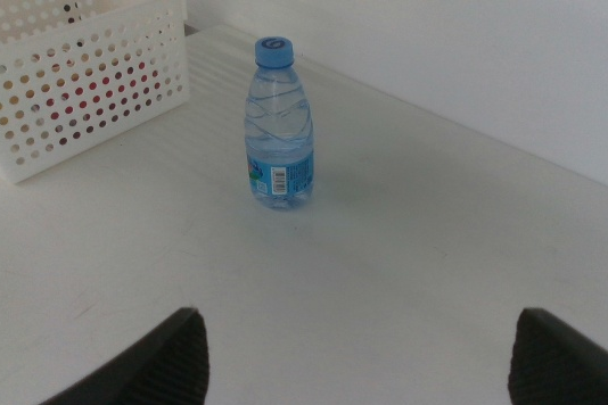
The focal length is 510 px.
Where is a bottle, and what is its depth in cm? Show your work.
Pixel: (278, 125)
Endpoints: (278, 36), (278, 208)
Apparent span = 208 - 36 = 172 px
Real span ≈ 16.7 cm
Distance = focal length × real span / apparent span = 510 × 16.7 / 172 = 49.5 cm
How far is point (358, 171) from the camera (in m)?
0.582
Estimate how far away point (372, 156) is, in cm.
60.3
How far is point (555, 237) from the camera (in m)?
0.514
